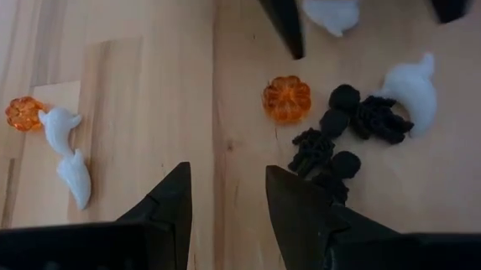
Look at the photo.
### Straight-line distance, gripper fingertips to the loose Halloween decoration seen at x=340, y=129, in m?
It measures 0.049 m.

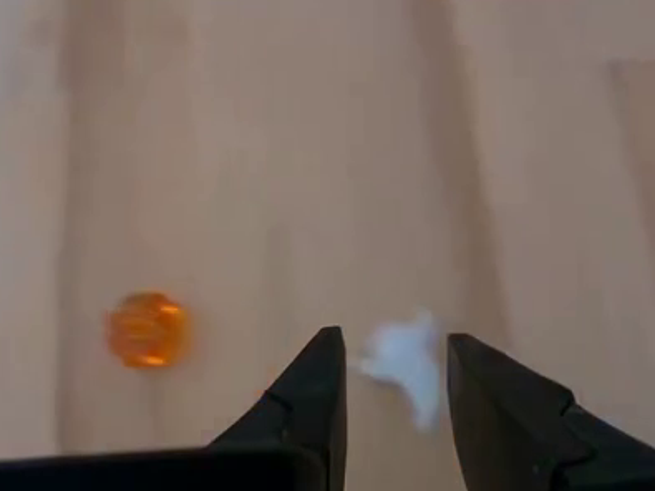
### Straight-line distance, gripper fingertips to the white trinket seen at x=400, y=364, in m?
It measures 0.049 m.

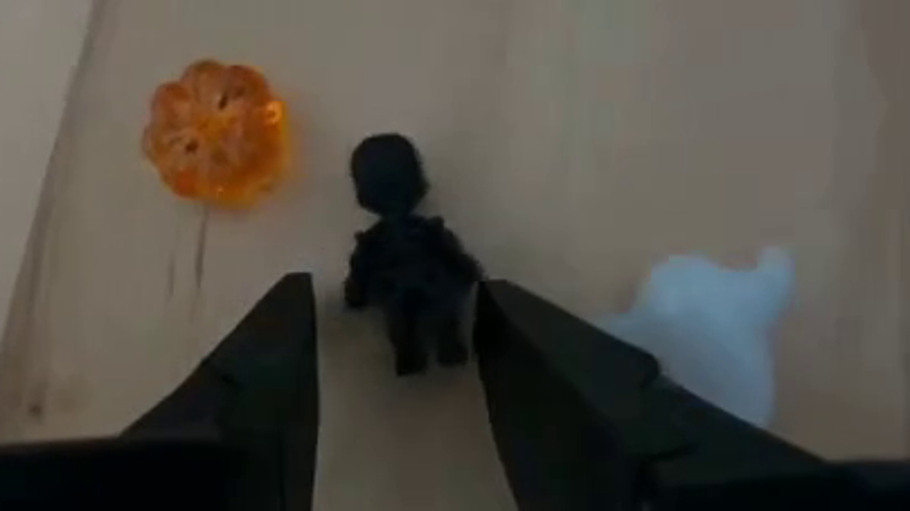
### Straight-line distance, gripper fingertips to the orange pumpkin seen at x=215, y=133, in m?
It measures 0.045 m.

